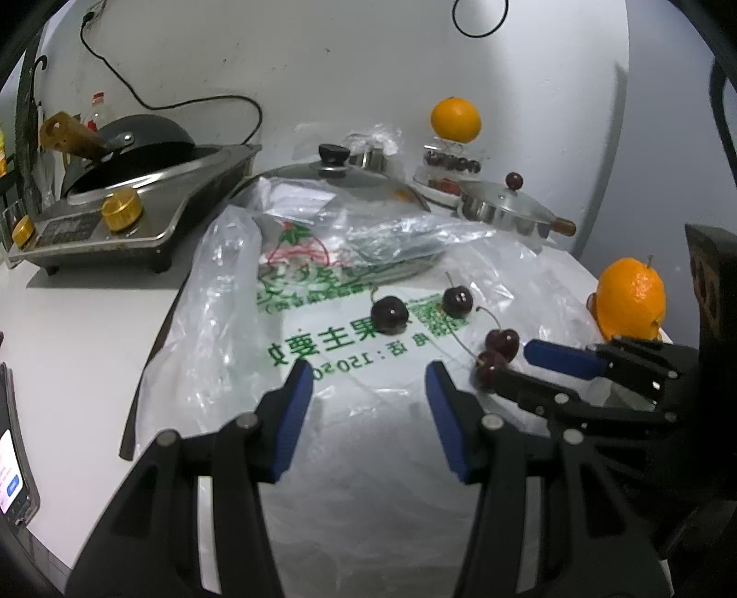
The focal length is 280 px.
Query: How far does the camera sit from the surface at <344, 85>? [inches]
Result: I'd estimate 18.5 in.
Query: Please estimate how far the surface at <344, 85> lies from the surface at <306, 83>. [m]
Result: They're about 0.081 m apart.
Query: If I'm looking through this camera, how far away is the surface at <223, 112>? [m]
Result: 0.459 m from the camera.
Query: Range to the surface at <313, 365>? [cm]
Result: I'd estimate 18.0 cm.
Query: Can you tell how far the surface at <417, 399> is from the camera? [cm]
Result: Close to 16.8 cm.
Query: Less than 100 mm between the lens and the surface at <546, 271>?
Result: no
